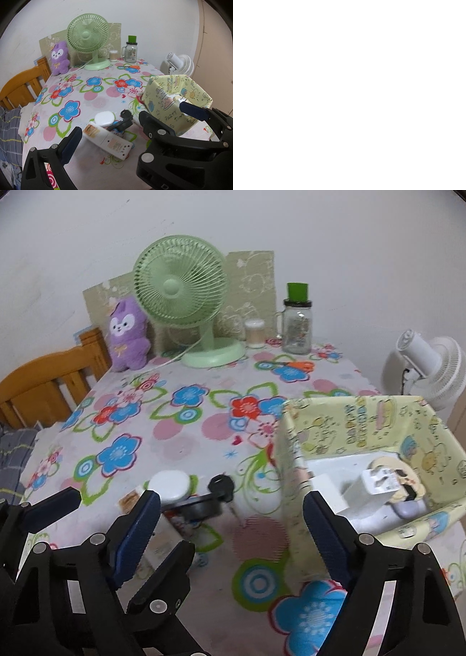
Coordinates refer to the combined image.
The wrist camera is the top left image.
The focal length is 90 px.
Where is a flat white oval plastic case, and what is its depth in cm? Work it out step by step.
Pixel: (105, 118)
Edges: (94, 122), (114, 116)
Size in pixels = sqrt((114 - 94)^2 + (122 - 116)^2) = 21 px
Real size: about 5.5 cm
Distance from the camera = focal length * real size / size in pixels = 90 * 5.5 / 21 = 23.6 cm
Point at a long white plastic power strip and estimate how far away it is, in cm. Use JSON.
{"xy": [107, 141], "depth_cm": 18.2}
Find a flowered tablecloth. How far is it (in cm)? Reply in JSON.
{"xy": [90, 93], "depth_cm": 32.7}
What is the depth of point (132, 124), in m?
0.22
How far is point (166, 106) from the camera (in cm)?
17.6
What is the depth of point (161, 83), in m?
0.24
